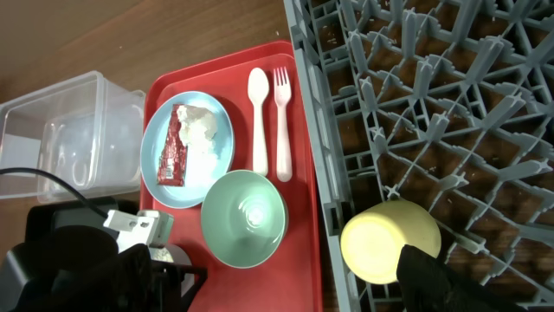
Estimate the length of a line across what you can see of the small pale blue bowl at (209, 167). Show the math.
Actual span ~ 18.4 cm
Edges: (149, 191), (222, 105)
Apparent span = sqrt((222 - 149)**2 + (191 - 105)**2) = 113 px
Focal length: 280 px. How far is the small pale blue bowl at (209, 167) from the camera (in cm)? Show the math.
Depth = focal length * actual span / apparent span = 280 * 18.4 / 113 = 45.6 cm
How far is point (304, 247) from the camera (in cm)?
35.1
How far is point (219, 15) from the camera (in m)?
0.481
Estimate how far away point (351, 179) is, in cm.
33.5
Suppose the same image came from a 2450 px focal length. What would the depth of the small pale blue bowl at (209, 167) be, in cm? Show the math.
Depth = focal length * actual span / apparent span = 2450 * 18.4 / 113 = 398.9 cm
